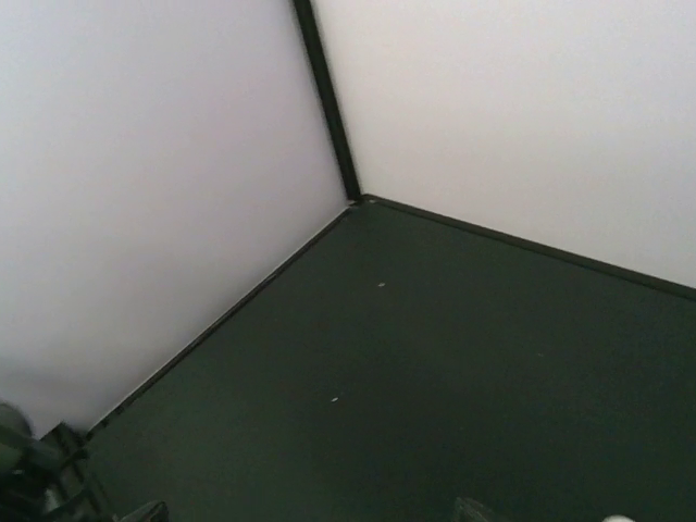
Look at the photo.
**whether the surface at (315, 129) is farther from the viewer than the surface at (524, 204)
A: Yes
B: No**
A

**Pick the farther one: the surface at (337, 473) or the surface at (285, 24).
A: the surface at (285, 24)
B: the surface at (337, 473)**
A

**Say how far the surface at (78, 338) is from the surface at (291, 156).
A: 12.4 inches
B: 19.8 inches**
B

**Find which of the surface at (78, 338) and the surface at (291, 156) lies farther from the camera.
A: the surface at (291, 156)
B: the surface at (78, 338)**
A

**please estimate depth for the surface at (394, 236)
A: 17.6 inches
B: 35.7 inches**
B

